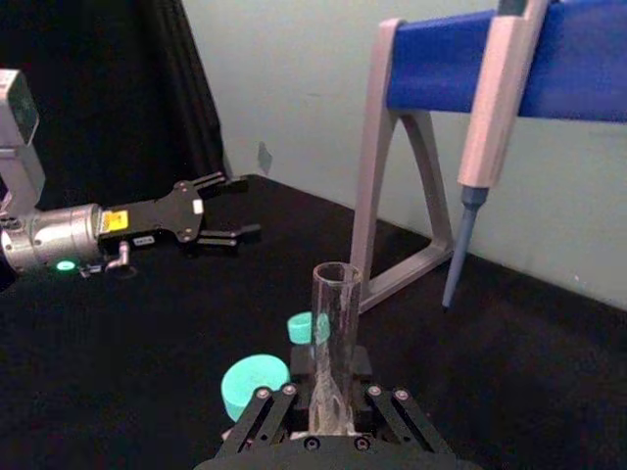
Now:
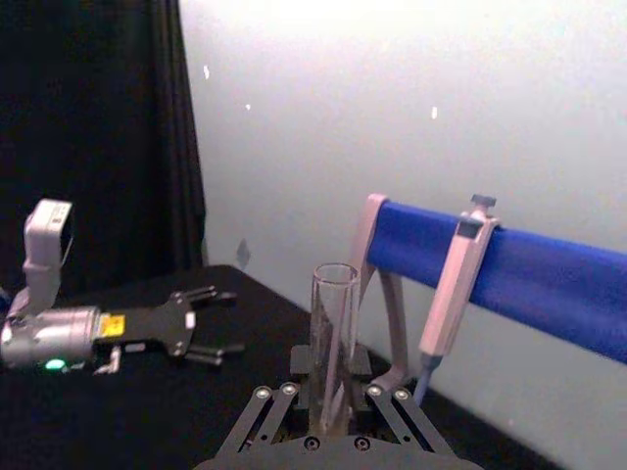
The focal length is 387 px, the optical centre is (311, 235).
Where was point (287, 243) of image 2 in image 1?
[306, 133]
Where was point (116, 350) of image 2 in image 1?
[123, 244]
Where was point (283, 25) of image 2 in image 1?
out of view
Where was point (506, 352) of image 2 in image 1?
[569, 196]
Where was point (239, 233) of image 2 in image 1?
[256, 136]
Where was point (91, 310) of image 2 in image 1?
[89, 207]
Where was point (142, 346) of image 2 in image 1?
[150, 238]
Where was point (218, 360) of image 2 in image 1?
[233, 242]
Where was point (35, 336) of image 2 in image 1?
[35, 237]
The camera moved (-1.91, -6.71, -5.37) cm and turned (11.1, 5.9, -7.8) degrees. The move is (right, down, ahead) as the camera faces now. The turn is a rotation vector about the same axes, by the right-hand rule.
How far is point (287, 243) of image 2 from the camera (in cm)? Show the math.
Match in image 1: (306, 133)
Lens distortion: small
Without the rotation = (306, 133) rotated by (-11.1, -5.9, 7.8) degrees = (275, 207)
Parallax in y = 207 − 243 = -36 px
Pixels from centre = 207 − 235 = -28 px
Depth = (focal length × move down − pixels from centre × move ahead) ÷ parallax = (387 × (-6.71) − (-28) × (-5.37)) ÷ (-36) = (-2596.77 − 150.36) ÷ (-36) = -2747.13 ÷ (-36) = 76.3 cm
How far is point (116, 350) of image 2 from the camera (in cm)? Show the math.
Match in image 1: (123, 244)
Lens distortion: small
Without the rotation = (123, 244) rotated by (-11.1, -5.9, 7.8) degrees = (62, 292)
Parallax in y = 292 − 350 = -58 px
Pixels from centre = 292 − 235 = 57 px
Depth = (focal length × move down − pixels from centre × move ahead) ÷ parallax = (387 × (-6.71) − 57 × (-5.37)) ÷ (-58) = (-2596.77 − (-306.09)) ÷ (-58) = -2290.68 ÷ (-58) = 39.5 cm
